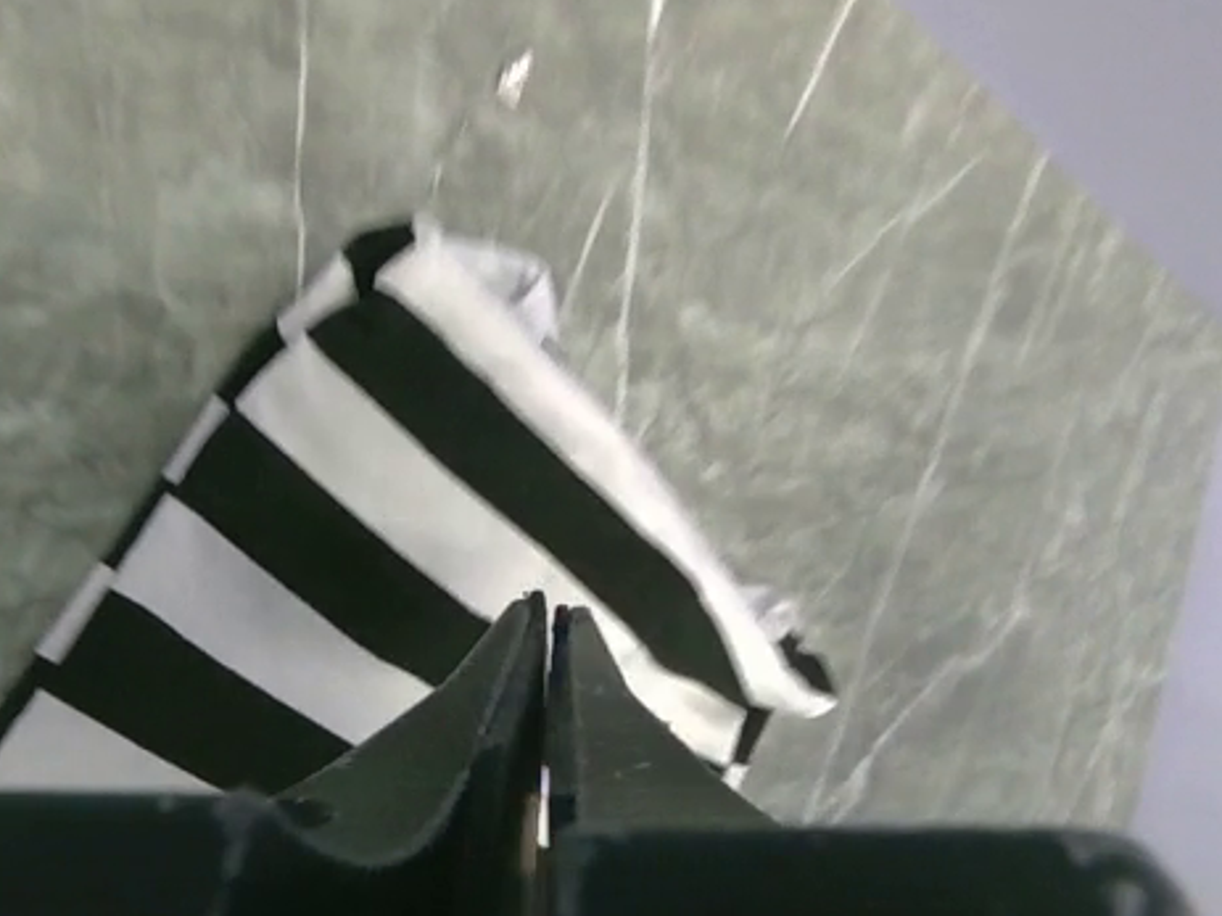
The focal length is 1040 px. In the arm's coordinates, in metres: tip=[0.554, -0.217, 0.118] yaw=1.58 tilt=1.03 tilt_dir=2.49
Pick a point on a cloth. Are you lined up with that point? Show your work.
Cloth: pixel (397, 468)
Spot straight below the gripper: (284, 553)
Error right in the image ≈ 0.022 m
Error up in the image ≈ 0.016 m
Image right, in the arm's axes = (cos(yaw), sin(yaw)) = (cos(1.58), sin(1.58)) = (-0.009, 1.000)
Image up, in the arm's axes = (-sin(yaw), cos(yaw)) = (-1.000, -0.009)
Move = error right × image right + error up × image up = 0.022 × (-0.009, 1.000) + 0.016 × (-1.000, -0.009) = (-0.016, 0.022) m
Goal = tip + move = (0.554, -0.217) + (-0.016, 0.022) = (0.538, -0.195) m
Length of the move = √((-0.016)² + 0.022²) = 0.027 m
Lined up (within 0.02 m)? 0.027 ≥ 0.02, so no
